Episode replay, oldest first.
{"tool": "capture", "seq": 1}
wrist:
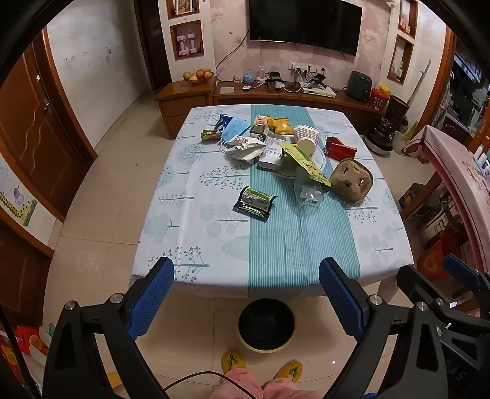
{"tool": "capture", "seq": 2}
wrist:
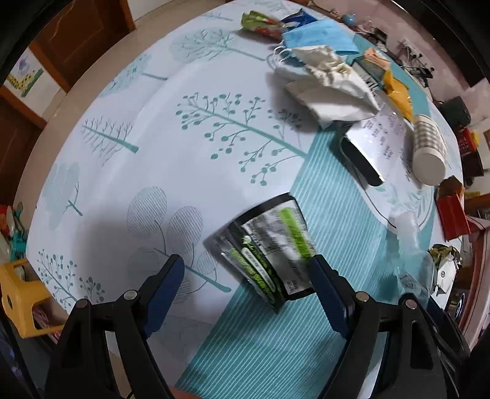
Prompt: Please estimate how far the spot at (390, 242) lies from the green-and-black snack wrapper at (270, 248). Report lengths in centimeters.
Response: 14.2 cm

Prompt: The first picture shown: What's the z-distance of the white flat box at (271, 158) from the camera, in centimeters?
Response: 46.7 cm

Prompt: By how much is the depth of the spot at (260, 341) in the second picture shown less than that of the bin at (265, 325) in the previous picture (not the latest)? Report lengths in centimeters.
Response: 66.9 cm

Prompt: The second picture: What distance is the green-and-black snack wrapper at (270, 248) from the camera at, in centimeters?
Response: 12.1 cm

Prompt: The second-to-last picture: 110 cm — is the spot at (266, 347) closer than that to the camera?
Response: yes

